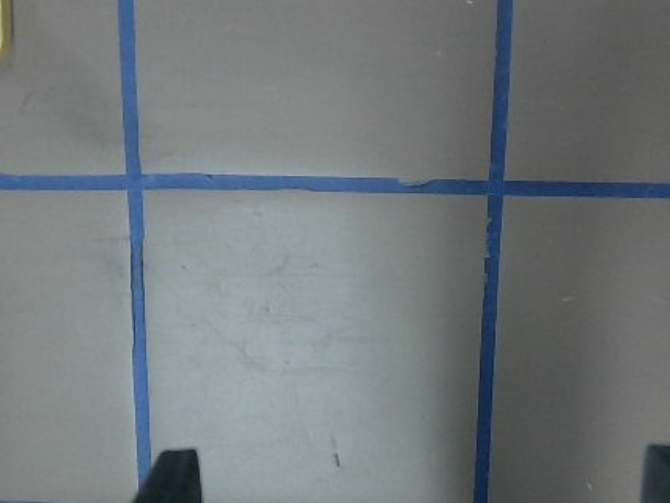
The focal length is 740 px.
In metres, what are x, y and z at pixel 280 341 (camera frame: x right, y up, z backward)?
(-0.037, -0.062, -0.506)

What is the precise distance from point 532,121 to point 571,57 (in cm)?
4.6

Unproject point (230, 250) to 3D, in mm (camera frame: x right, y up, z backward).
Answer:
(-70, 0, -499)

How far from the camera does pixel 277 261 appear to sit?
0.498m

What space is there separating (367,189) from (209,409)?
0.621 ft

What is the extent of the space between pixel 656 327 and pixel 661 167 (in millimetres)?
107

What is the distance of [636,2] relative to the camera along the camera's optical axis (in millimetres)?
458

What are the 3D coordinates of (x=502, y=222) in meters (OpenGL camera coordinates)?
(0.111, 0.019, -0.483)

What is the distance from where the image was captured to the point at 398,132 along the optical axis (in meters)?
0.480

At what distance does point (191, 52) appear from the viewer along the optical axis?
0.483m

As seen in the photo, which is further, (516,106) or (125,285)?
(125,285)

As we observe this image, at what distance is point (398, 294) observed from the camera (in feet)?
1.623

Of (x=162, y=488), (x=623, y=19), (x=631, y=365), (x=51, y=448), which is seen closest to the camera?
(x=162, y=488)

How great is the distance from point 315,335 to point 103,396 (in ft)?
0.515

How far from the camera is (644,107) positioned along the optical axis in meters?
0.466

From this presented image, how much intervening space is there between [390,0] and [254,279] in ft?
0.658

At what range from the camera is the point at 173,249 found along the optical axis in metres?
0.502

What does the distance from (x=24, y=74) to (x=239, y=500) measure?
0.324 meters

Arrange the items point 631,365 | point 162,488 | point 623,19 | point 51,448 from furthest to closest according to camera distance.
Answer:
1. point 51,448
2. point 631,365
3. point 623,19
4. point 162,488

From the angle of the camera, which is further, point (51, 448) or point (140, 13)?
point (51, 448)

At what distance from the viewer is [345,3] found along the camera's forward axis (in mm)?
472

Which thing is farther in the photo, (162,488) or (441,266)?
(441,266)

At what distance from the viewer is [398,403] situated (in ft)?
1.658
